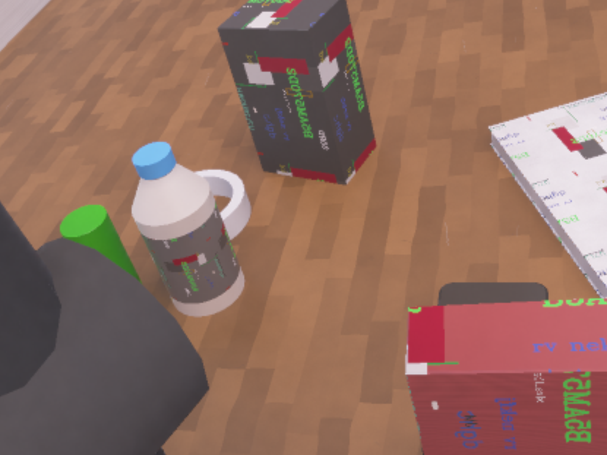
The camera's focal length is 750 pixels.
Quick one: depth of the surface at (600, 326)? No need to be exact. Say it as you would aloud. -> Thirty centimetres
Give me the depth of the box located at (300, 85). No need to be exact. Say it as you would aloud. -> Sixty-five centimetres
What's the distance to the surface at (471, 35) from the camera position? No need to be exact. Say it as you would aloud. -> Eighty-six centimetres
